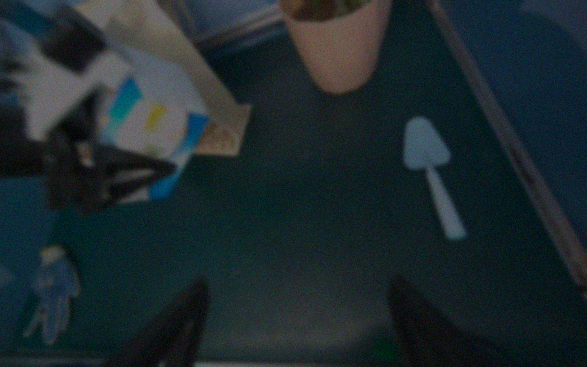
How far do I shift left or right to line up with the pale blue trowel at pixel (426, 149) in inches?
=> Right 9.4 inches.
